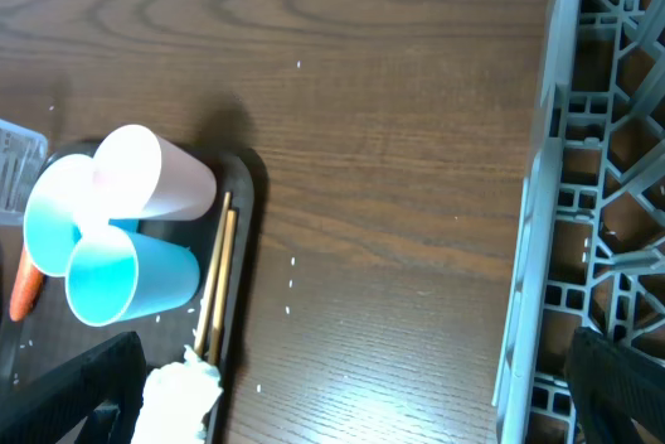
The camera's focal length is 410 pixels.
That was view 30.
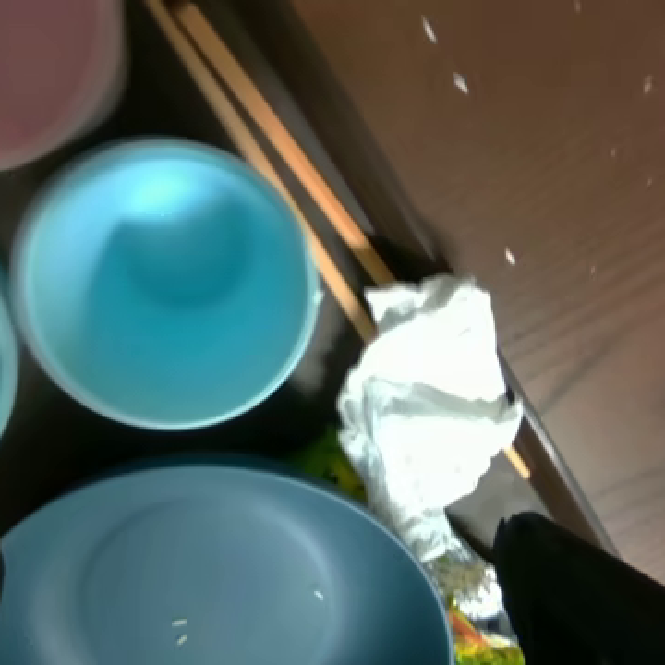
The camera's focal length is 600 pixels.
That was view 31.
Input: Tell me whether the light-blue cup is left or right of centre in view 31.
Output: Left.
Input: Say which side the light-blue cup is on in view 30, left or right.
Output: Left.
